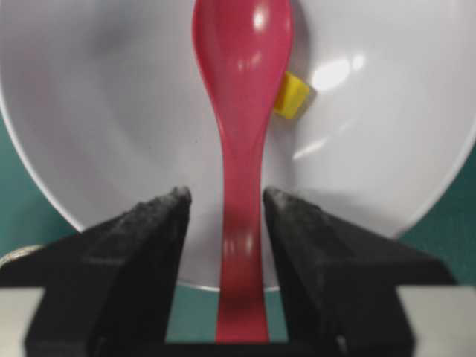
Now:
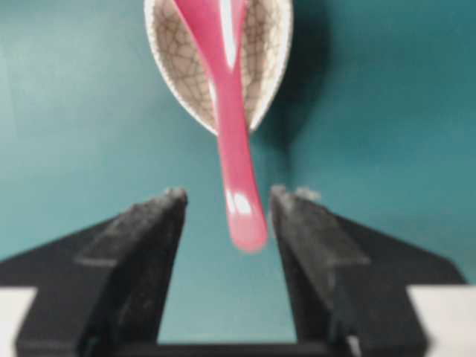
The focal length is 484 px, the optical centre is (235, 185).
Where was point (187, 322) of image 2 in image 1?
out of view
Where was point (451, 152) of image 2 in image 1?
out of view
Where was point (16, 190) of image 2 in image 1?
out of view
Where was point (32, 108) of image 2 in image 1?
out of view
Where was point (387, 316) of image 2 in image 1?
on the gripper
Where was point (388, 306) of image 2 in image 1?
on the gripper
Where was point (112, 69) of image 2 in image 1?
out of view
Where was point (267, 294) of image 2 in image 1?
out of view
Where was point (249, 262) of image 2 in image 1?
out of view
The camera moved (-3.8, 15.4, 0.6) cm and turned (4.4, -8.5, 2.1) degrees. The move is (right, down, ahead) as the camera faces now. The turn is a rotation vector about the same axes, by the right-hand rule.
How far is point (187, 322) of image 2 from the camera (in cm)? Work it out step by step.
Match in image 1: out of view, so can't triangulate
Estimated depth ≈ 26.7 cm
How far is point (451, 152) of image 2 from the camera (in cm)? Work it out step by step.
Match in image 1: out of view, so can't triangulate
Estimated depth ≈ 22.8 cm
